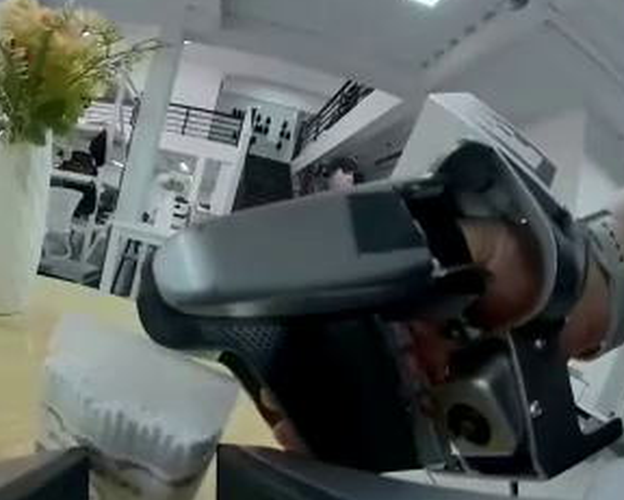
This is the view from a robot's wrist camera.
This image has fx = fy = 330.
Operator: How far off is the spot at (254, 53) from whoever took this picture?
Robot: 3092 mm.
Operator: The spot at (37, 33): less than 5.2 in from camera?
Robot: No.
